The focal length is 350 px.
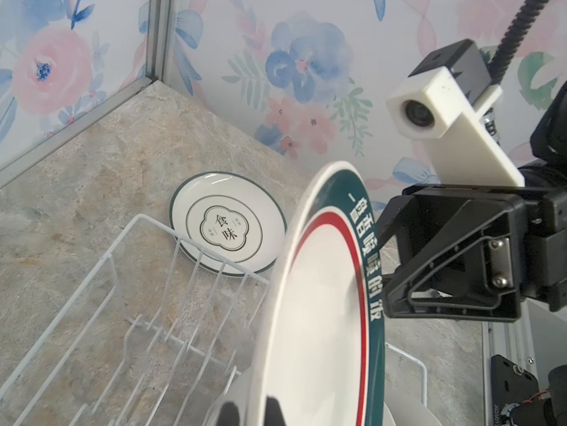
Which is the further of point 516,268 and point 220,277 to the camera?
point 220,277

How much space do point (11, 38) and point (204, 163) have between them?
29.7cm

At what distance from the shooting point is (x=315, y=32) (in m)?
0.579

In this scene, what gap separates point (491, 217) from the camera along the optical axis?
204 millimetres

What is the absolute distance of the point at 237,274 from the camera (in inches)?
18.45

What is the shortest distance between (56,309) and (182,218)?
19.3cm

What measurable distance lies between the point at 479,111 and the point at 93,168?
18.86 inches

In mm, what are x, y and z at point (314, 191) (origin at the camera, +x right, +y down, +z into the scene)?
(10, -7, 129)

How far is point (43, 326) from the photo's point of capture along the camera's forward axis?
1.128ft

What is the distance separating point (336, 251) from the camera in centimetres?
18.1

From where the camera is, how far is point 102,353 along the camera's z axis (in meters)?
0.353

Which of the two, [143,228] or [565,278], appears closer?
[565,278]

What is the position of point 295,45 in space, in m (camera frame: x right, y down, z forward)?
(0.016, -0.264, 0.601)

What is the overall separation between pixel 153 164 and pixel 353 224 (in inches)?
17.12

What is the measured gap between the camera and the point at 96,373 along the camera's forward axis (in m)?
0.340

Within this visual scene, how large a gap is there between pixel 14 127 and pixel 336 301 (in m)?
0.501

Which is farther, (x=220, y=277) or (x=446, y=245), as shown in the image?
(x=220, y=277)

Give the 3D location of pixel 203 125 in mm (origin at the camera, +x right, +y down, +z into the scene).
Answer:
(-153, -150, 634)

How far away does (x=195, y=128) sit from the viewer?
62.3 centimetres

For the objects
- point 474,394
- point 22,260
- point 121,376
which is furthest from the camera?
point 474,394

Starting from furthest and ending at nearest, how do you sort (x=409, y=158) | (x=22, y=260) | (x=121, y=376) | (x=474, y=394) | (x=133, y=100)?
1. (x=409, y=158)
2. (x=133, y=100)
3. (x=474, y=394)
4. (x=22, y=260)
5. (x=121, y=376)

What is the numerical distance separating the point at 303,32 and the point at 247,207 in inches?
11.26

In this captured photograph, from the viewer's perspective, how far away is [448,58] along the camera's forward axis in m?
0.207
